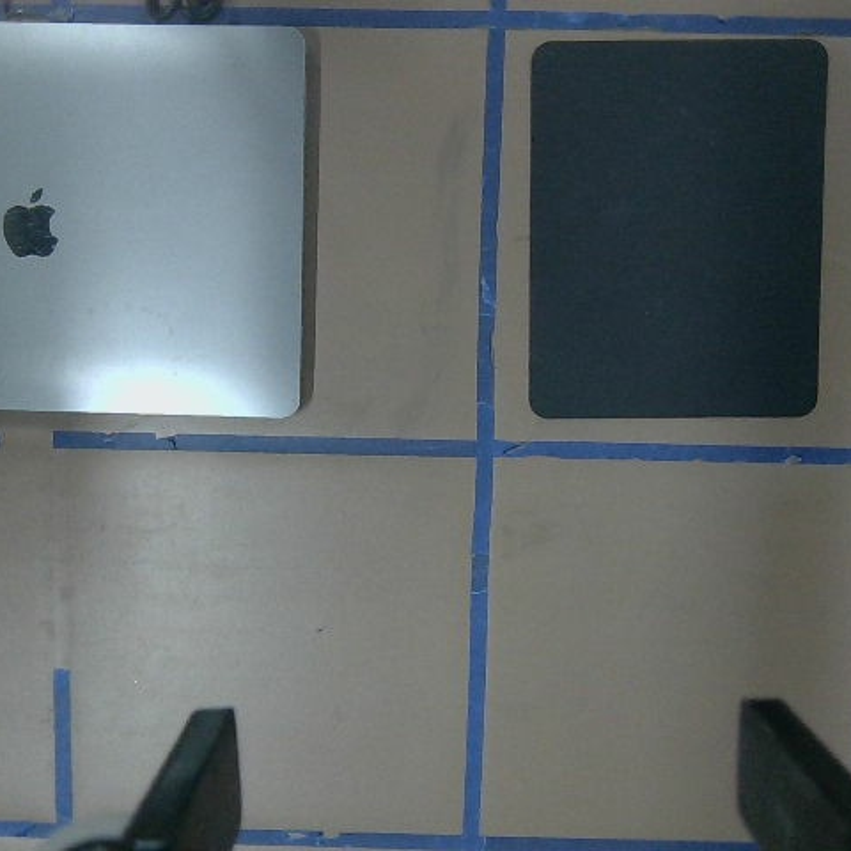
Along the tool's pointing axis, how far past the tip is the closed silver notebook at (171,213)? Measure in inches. Still 12.5 in.
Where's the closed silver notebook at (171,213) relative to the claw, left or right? Left.
